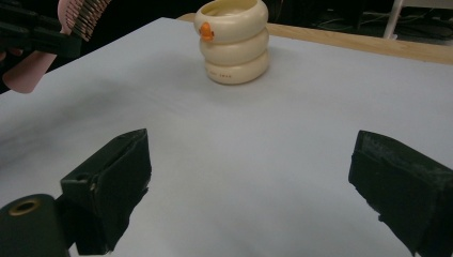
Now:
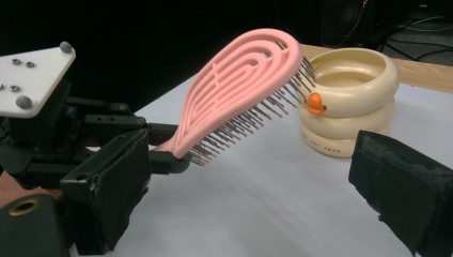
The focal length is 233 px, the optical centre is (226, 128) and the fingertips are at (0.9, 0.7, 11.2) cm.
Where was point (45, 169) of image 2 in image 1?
out of view
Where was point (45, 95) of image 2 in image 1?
out of view
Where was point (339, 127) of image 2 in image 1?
[228, 54]
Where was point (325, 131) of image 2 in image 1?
[218, 59]
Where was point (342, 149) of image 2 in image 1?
[233, 74]
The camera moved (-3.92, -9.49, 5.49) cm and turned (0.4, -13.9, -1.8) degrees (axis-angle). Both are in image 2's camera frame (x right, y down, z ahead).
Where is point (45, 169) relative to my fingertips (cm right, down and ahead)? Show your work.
Same point in image 1: out of view, so can't triangulate
Depth by eye ~ 15.9 cm
Right of the camera ~ -12.5 cm
Down from the camera ~ 2.9 cm
Offset = (right, down, depth) - fingertips = (-12.5, 2.9, 15.9) - (0.9, 0.7, 11.2) = (-13.4, 2.2, 4.7) cm
Between the fingers? no
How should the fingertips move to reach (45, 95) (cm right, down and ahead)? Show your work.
Same point in image 1: out of view, so can't triangulate
Depth by eye ~ 13.9 cm
Right of the camera = (x - centre x) * depth / focal length = (45 - 226) * 13.9 / 233 = -10.8 cm
Down from the camera = (y - centre y) * depth / focal length = (95 - 128) * 13.9 / 233 = -2.0 cm
Offset = (right, down, depth) - fingertips = (-10.8, -2.0, 13.9) - (0.9, 0.7, 11.2) = (-11.7, -2.7, 2.7) cm
Between the fingers? no
